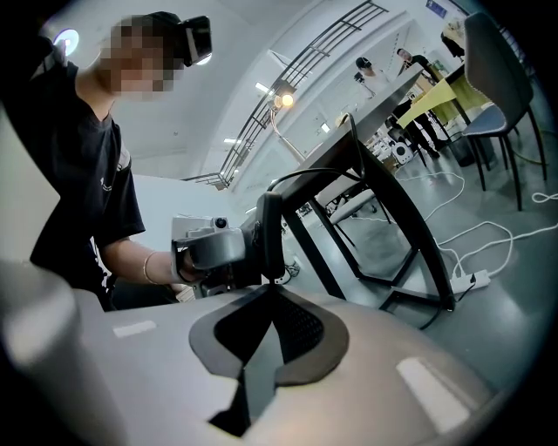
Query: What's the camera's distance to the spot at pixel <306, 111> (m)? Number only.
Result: 2.69
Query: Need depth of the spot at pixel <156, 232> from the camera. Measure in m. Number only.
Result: 1.38
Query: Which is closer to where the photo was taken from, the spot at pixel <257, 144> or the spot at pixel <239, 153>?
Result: spot at pixel <257, 144>
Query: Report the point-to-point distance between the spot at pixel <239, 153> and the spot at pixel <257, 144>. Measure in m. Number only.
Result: 1.13
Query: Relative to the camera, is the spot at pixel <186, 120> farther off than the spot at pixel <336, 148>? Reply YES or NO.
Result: YES
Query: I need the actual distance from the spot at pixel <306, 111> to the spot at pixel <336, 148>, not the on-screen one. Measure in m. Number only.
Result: 3.61
